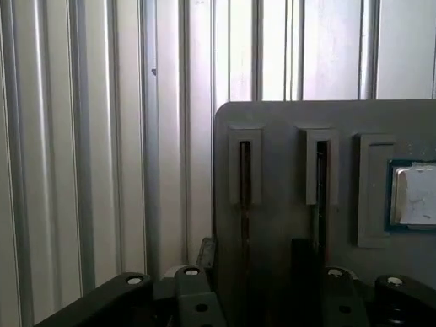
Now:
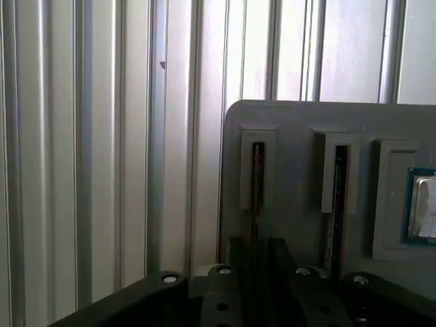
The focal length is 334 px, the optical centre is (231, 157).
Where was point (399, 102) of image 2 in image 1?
[377, 98]
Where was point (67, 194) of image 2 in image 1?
[69, 197]
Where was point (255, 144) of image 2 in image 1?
[241, 143]
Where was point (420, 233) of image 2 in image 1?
[401, 221]
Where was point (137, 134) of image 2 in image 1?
[132, 138]
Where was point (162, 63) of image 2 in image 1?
[153, 70]
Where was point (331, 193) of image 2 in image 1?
[314, 186]
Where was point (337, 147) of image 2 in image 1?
[318, 143]
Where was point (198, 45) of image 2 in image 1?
[186, 52]
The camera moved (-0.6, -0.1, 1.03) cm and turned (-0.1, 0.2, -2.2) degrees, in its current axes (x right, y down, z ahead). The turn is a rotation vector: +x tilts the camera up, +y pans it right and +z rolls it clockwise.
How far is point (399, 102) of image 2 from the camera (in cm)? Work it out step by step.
Same point in image 1: (377, 98)
Lens distortion: small
Without the rotation = (377, 98) rotated by (0.1, -0.2, 2.2) degrees = (378, 103)
Disparity in x = 378 − 399 = -21 px
Pixels from centre = 378 − 231 = 147 px
Depth = (focal length × move right − pixels from centre × move ahead) ÷ disparity = (334 × (-0.6) − 147 × 1.03) ÷ (-21) = (-200.4 − 151.41) ÷ (-21) = -351.81 ÷ (-21) = 16.8 cm
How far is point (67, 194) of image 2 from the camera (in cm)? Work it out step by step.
Same point in image 1: (69, 197)
Lens distortion: small
Without the rotation = (69, 197) rotated by (0.1, -0.2, 2.2) degrees = (66, 190)
Disparity in y = 190 − 194 = -4 px, too small to triangulate
Depth by eye ≈ 18.3 cm
